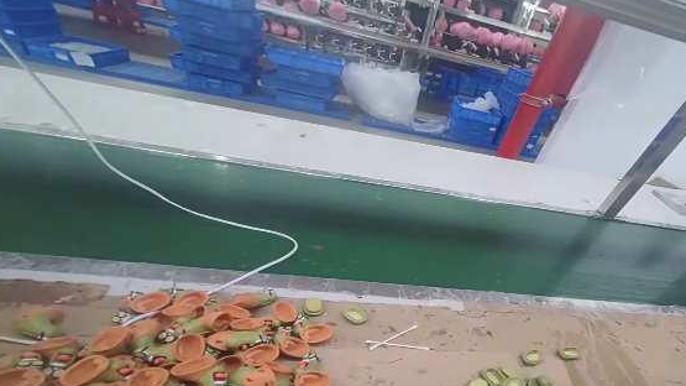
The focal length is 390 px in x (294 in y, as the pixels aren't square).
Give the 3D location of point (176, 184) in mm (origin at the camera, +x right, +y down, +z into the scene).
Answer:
(-270, -5, 777)

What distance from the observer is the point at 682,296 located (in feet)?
3.853

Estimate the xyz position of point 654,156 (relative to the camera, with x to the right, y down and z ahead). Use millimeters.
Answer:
(671, -124, 781)

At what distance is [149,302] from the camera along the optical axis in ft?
1.476

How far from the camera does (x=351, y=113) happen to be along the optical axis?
3752mm

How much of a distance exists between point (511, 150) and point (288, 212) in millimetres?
1617

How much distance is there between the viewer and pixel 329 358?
39.4 centimetres

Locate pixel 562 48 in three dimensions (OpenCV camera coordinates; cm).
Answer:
(85.6, -73.3, 161.8)

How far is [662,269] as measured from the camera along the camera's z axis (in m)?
1.089

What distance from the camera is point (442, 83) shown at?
17.649ft

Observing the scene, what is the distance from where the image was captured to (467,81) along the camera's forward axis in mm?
5580

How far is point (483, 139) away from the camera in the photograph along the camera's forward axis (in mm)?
3521

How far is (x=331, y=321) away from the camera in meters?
0.449
